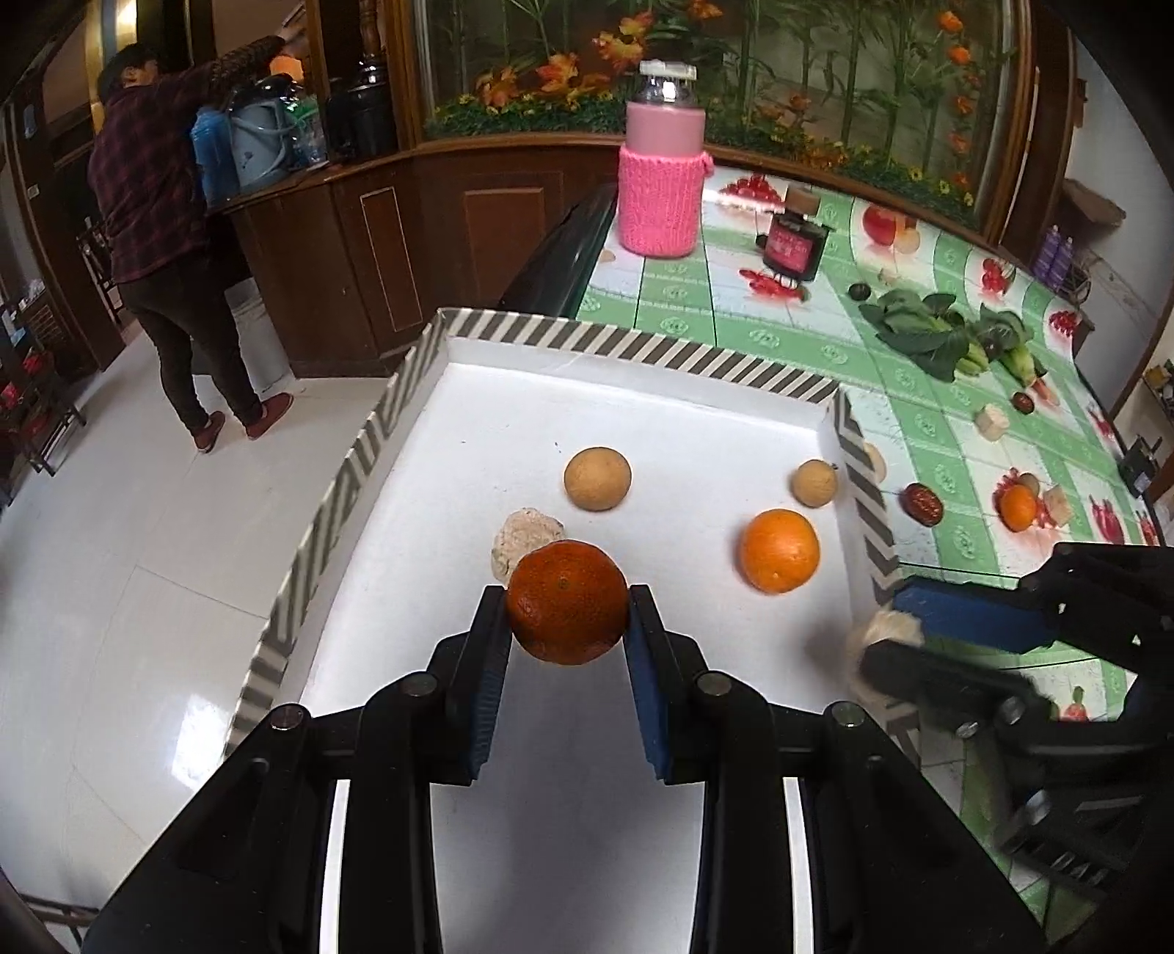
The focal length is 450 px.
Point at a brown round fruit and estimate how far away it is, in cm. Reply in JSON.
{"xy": [569, 594], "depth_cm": 10.4}
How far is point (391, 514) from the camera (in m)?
0.184
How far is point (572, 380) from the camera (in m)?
0.240
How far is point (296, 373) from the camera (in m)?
1.451
